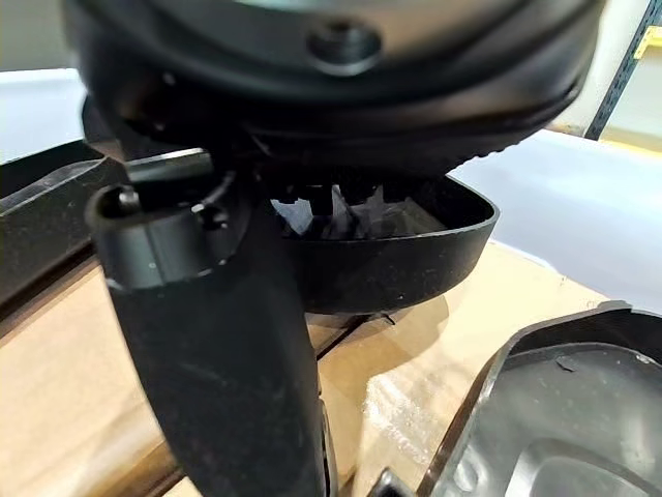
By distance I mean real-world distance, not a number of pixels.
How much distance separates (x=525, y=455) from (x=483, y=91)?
10.4 cm

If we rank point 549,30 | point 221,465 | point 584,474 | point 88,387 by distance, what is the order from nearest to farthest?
point 549,30 → point 221,465 → point 584,474 → point 88,387

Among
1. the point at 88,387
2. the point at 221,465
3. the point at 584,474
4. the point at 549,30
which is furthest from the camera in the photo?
the point at 88,387

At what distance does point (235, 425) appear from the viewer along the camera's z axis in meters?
0.06

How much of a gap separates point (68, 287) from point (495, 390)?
0.633 ft

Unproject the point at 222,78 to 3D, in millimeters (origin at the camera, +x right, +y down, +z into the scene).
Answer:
(-16, -27, 48)

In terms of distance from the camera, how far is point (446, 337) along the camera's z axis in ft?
0.44

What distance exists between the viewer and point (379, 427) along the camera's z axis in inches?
4.17

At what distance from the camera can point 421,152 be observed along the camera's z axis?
6.3 centimetres

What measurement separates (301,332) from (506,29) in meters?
0.06

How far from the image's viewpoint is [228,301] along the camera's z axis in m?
0.05

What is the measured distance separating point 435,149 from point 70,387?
0.14 m

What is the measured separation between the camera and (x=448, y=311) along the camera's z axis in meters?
0.14

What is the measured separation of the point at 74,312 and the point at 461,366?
168 millimetres

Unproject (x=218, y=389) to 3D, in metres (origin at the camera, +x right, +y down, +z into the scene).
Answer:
(-0.020, 0.024, 0.056)

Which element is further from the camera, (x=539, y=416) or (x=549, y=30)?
(x=539, y=416)

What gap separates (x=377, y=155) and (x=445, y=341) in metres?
0.10

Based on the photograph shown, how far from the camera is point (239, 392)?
0.188 feet

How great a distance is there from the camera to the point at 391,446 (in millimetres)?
101

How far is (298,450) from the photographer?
0.07 metres

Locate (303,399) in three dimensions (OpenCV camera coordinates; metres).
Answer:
(-0.005, 0.030, 0.066)

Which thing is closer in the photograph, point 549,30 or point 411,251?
point 549,30

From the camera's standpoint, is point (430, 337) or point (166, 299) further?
point (430, 337)
